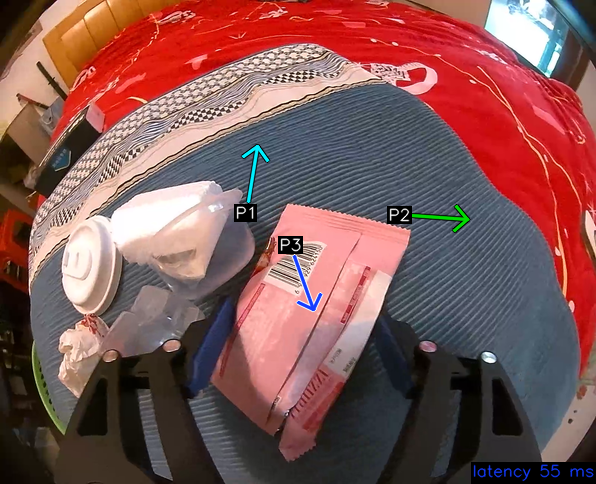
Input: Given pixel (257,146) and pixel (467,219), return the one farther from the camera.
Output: pixel (257,146)
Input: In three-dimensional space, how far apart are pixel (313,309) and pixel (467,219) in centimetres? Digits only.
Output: 13.4
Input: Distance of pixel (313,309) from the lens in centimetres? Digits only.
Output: 9.8
